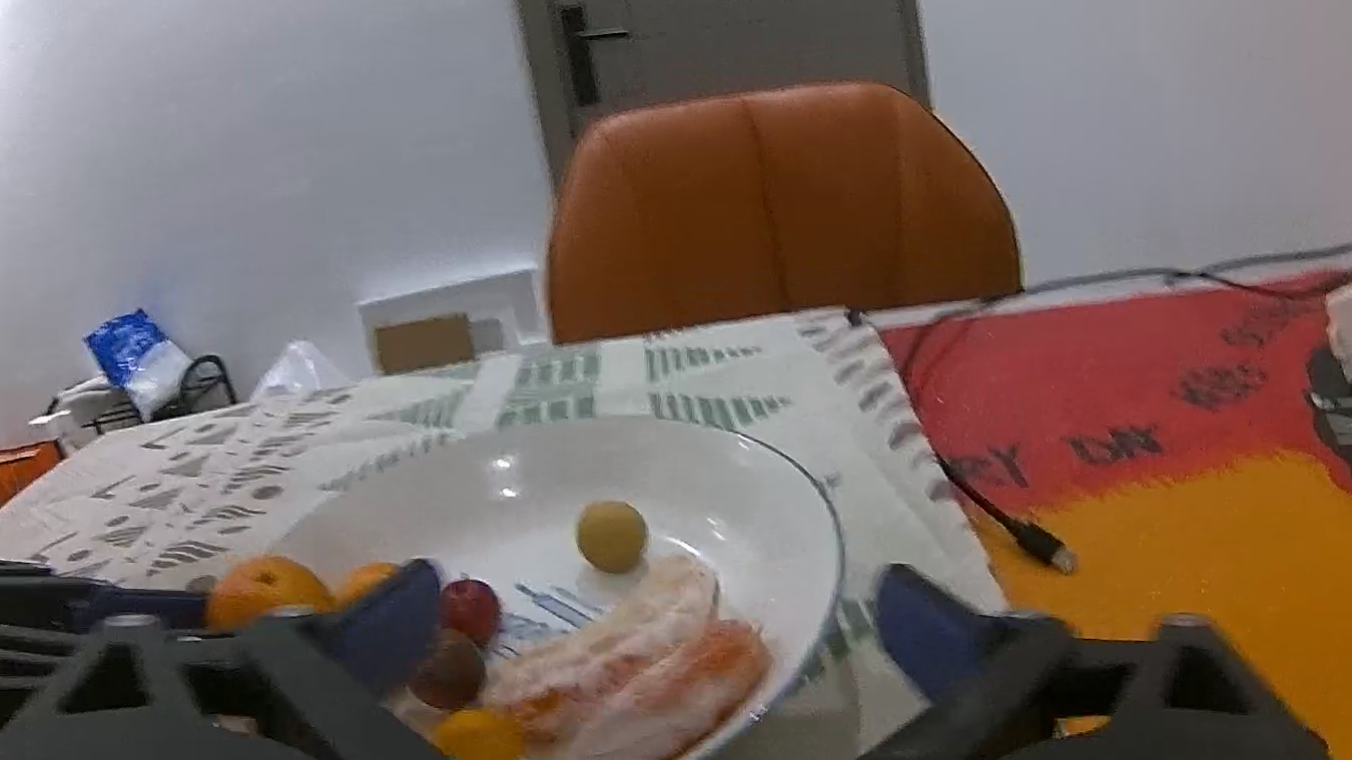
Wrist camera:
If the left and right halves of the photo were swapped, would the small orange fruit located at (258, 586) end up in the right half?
yes
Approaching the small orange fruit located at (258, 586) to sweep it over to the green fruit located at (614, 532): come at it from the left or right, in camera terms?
left
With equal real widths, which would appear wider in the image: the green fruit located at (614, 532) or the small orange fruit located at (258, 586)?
the small orange fruit
